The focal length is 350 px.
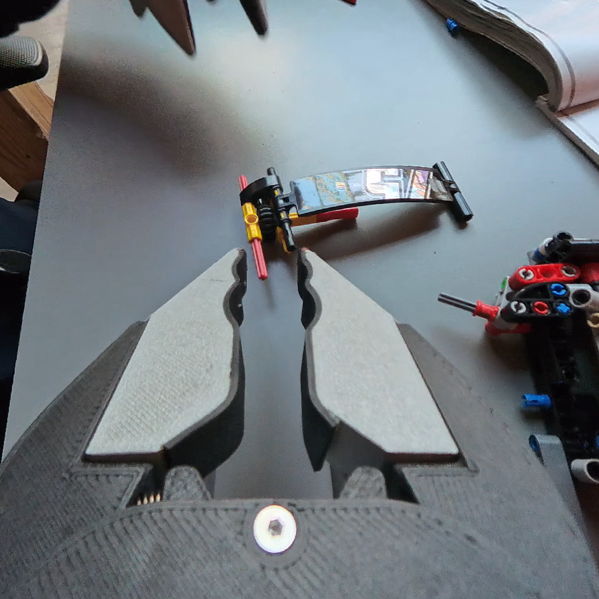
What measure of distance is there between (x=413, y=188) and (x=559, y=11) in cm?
17.5

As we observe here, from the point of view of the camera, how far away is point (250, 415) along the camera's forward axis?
0.16 m

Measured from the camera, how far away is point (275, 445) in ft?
0.51

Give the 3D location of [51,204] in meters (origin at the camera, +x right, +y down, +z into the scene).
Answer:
(-0.170, -0.065, 0.225)

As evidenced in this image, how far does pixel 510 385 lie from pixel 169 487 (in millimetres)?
151

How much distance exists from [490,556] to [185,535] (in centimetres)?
4.1

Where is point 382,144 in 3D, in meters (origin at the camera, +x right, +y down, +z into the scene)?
(0.051, -0.099, 0.225)

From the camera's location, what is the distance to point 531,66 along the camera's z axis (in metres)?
0.24

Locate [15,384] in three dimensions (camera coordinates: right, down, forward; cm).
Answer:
(-14.7, 4.4, 17.3)

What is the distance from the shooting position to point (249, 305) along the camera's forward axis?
0.18 metres

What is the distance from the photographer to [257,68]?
0.889 feet

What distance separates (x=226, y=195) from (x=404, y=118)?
12.8 centimetres

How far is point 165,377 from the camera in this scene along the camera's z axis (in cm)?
7.7

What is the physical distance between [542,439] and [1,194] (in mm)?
1653

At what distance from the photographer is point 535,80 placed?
0.24 m

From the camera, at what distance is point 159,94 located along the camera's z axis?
26.7 centimetres

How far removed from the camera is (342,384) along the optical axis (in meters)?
0.08
